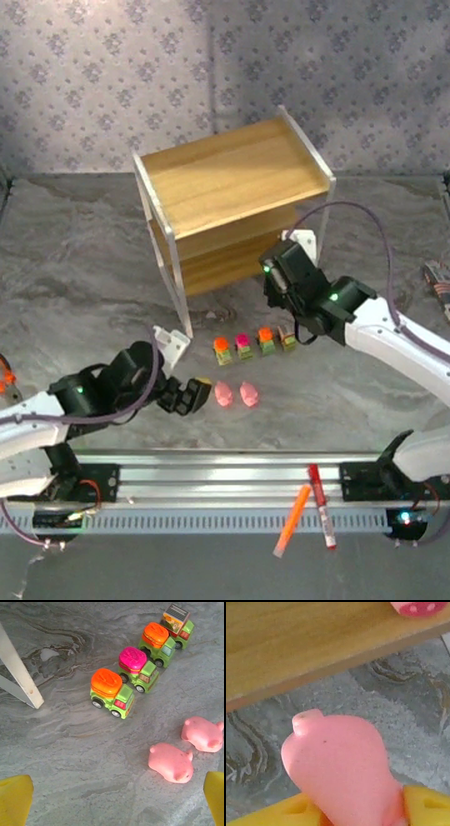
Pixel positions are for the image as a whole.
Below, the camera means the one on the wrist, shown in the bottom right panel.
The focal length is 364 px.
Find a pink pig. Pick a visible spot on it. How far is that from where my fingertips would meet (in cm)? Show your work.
Where the fingertips would meet: at (365, 805), depth ≈ 9.3 cm
Pink pig: at (337, 770), depth ≈ 7.6 cm
Ahead = object depth - fingertip depth = 7.6 - 9.3 = -1.7 cm
Right of the fingertips ≈ -0.6 cm
Down from the fingertips ≈ -1.4 cm
Total distance = √(ahead² + right² + down²) = √((-1.7)² + (-0.6)² + (-1.4)²) = 2.3 cm
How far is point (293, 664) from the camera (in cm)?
13.6
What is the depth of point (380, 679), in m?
0.301
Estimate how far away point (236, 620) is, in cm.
14.4
